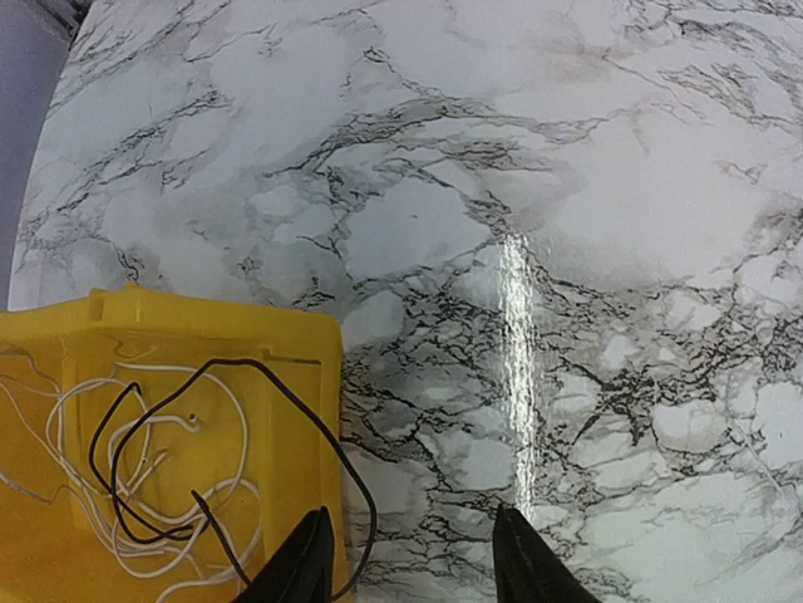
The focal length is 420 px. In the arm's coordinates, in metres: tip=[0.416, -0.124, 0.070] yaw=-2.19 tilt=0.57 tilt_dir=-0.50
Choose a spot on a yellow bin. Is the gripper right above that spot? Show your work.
Yellow bin: at (146, 325)
Where the gripper would land: (427, 469)
Offset right in the picture ≈ -0.068 m
Offset up in the picture ≈ 0.050 m
Picture right, in the arm's axes = (cos(yaw), sin(yaw)) = (cos(-2.19), sin(-2.19)) = (-0.580, -0.814)
Picture up, in the arm's axes = (-sin(yaw), cos(yaw)) = (0.814, -0.580)
Move = offset right × picture right + offset up × picture up = -0.068 × (-0.580, -0.814) + 0.050 × (0.814, -0.580) = (0.080, 0.026) m
New position = tip + move = (0.416, -0.124) + (0.080, 0.026) = (0.496, -0.098) m
Length of the move = √(0.080² + 0.026²) = 0.084 m
Lined up (within 0.02 m)? 0.084 ≥ 0.02, so no
